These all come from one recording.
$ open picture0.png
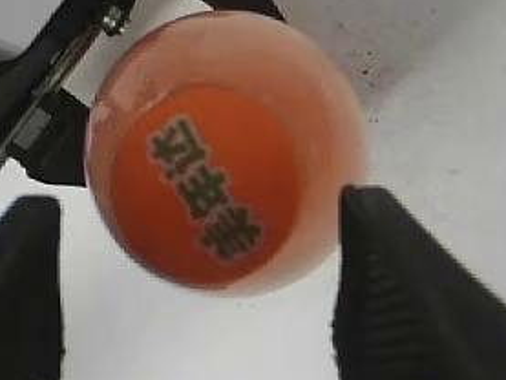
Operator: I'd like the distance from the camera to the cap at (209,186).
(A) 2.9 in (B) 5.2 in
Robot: B
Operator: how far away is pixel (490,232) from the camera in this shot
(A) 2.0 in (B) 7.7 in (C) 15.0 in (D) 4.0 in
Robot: C
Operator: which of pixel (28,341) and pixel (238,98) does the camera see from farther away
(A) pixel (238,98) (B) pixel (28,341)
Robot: A
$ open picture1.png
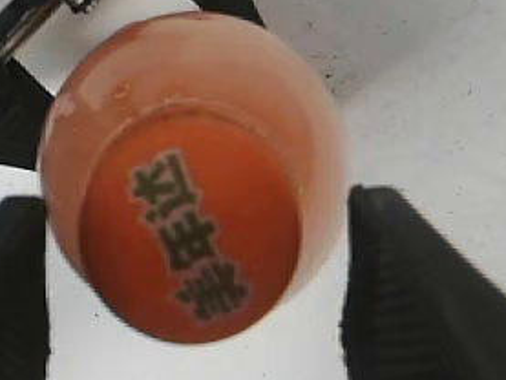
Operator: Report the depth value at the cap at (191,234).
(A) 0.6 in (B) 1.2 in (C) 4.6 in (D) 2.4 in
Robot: C
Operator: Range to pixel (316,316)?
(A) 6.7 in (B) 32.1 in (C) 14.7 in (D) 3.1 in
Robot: C
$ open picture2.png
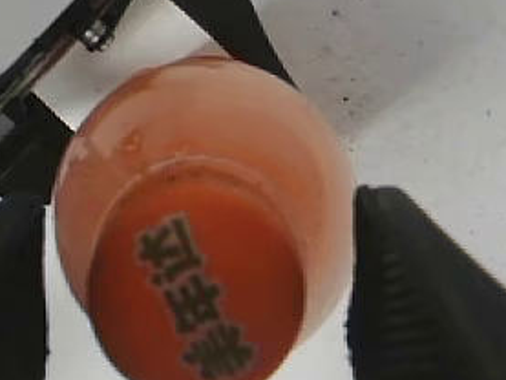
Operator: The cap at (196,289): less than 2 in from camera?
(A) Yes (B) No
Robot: B
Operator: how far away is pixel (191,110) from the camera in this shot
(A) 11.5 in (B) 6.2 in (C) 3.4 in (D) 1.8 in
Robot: B
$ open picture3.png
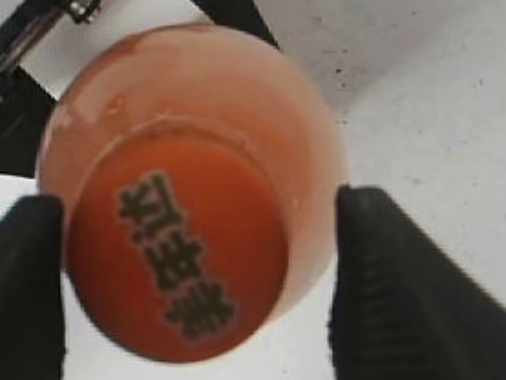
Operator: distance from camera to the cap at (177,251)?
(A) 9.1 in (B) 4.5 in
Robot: B
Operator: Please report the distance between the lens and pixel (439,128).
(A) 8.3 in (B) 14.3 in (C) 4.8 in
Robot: B
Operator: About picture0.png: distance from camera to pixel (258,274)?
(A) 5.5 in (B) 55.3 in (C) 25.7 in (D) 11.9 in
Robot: A
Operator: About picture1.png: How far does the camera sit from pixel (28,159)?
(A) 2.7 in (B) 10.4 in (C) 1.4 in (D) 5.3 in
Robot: B
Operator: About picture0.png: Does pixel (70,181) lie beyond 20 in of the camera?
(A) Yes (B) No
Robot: B
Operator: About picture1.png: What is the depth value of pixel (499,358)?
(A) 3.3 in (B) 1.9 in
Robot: A
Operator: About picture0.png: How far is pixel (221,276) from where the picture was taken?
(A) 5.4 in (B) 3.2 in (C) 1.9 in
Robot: A
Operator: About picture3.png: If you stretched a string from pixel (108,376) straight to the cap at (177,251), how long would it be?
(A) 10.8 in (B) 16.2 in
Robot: A
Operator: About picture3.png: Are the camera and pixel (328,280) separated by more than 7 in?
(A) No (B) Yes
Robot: B
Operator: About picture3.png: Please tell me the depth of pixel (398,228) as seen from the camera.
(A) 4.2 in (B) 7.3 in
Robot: A
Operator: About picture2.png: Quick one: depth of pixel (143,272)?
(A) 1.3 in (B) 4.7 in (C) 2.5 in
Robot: B
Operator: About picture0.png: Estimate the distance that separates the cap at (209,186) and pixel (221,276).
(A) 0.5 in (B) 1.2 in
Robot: A
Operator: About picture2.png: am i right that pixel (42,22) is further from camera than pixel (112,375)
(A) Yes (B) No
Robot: B
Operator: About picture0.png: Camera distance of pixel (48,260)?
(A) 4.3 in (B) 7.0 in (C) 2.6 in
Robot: A
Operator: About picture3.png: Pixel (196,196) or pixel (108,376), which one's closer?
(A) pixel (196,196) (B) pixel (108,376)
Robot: A
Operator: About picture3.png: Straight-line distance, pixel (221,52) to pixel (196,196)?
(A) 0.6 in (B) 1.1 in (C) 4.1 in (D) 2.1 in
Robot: D
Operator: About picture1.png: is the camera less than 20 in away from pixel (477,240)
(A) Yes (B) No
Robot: A
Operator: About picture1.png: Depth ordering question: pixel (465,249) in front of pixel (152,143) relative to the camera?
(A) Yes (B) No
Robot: B
